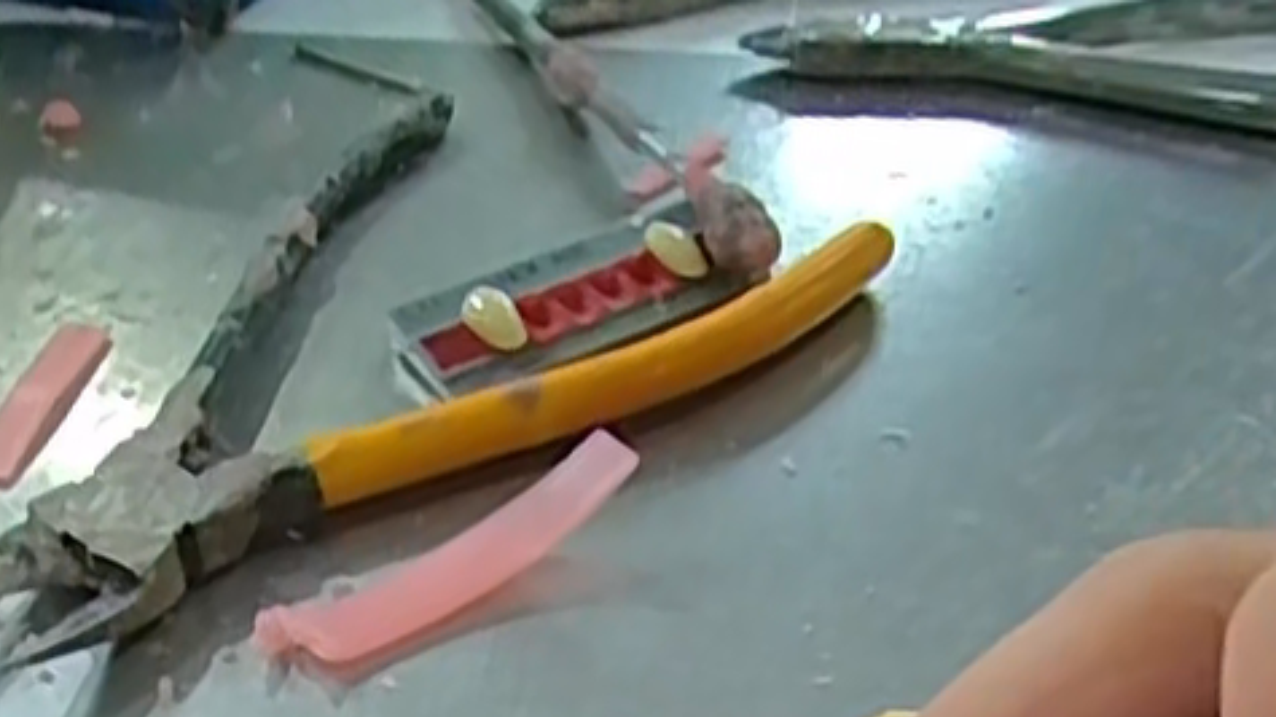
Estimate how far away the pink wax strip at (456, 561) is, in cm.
20.2
